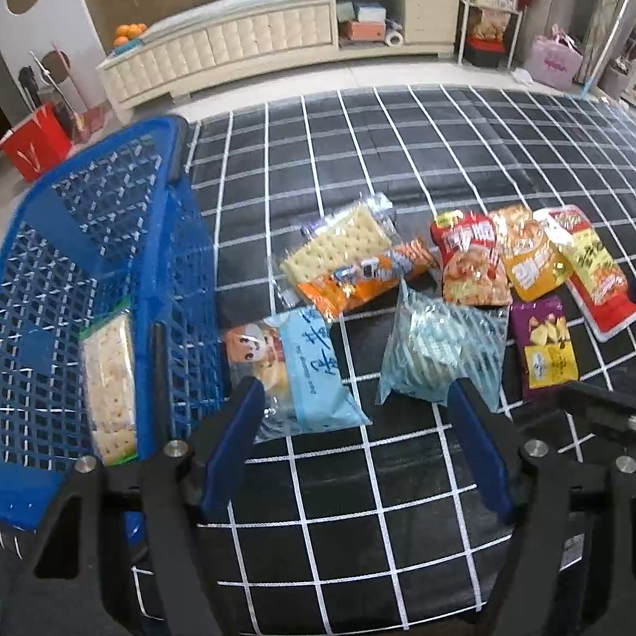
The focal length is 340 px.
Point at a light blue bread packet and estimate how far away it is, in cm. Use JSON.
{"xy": [441, 341], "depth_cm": 20.0}
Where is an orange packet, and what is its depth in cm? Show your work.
Position in the image: (344, 290)
Endpoints: (361, 260), (376, 296)
Size in the image = sqrt((376 - 361)^2 + (296 - 260)^2) = 39 px
Actual size: about 2.7 cm
Distance from the camera = focal length * actual size / size in the image = 340 * 2.7 / 39 = 23.5 cm
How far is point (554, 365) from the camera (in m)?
0.21
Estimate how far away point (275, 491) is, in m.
0.19
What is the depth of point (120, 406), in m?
0.18
